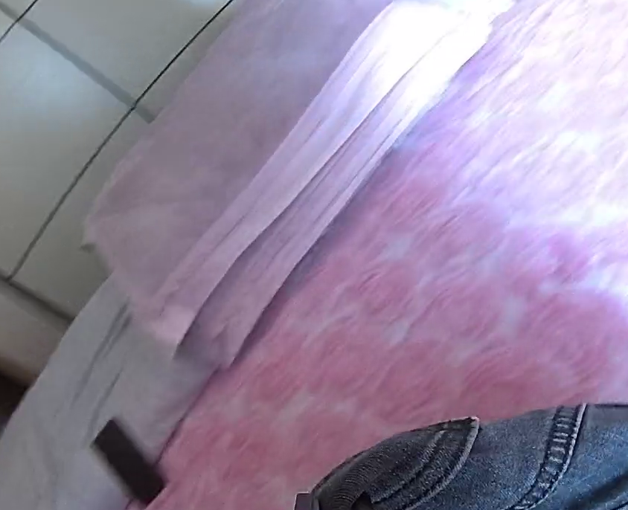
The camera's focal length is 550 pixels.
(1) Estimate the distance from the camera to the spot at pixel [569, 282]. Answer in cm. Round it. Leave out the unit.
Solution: 58
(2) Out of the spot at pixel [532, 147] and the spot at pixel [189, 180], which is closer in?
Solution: spot at pixel [532, 147]
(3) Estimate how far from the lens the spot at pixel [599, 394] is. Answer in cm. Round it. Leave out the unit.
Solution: 47
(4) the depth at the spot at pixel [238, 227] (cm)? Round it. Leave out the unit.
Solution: 85
